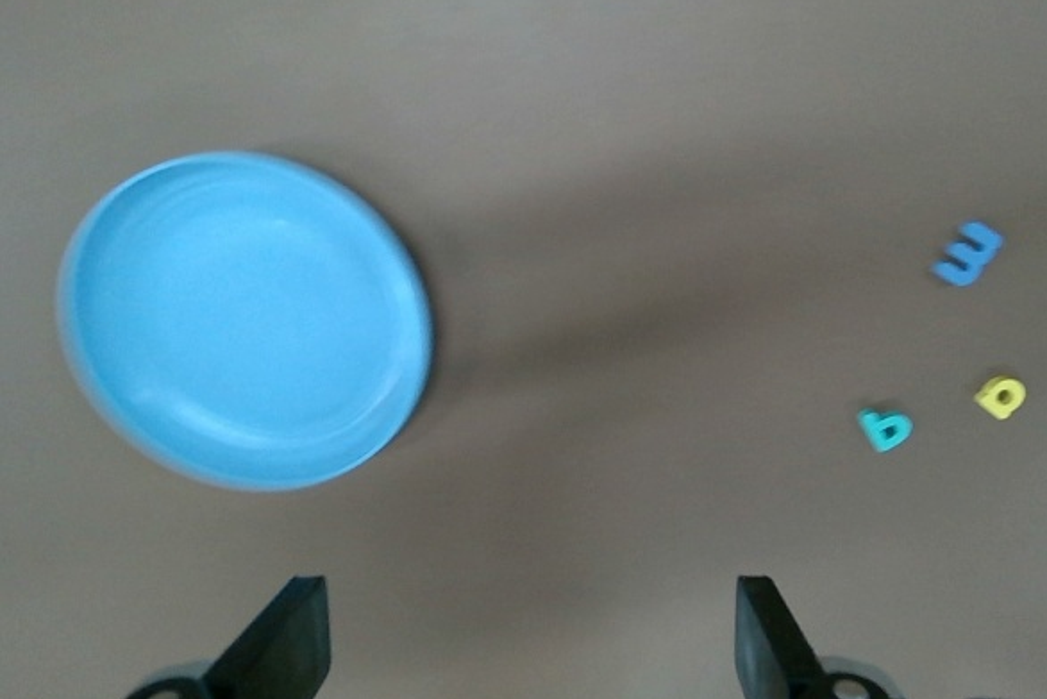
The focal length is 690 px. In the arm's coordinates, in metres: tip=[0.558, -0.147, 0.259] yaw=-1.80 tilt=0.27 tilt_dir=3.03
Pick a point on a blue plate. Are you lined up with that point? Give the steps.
Blue plate: at (247, 326)
Spot straight below the gripper: (543, 281)
Offset right in the picture ~ -0.174 m
Offset up in the picture ~ -0.018 m
Picture right, in the arm's axes = (cos(yaw), sin(yaw)) = (cos(-1.80), sin(-1.80)) = (-0.227, -0.974)
Picture up, in the arm's axes = (-sin(yaw), cos(yaw)) = (0.974, -0.227)
Move = offset right * picture right + offset up * picture up = -0.174 * (-0.227, -0.974) + (-0.018) * (0.974, -0.227) = (0.022, 0.174) m
New position = tip + move = (0.558, -0.147) + (0.022, 0.174) = (0.580, 0.027) m
Length of the move = sqrt(0.022**2 + 0.174**2) = 0.175 m
Lined up (within 0.02 m)? 0.175 >= 0.02, so no
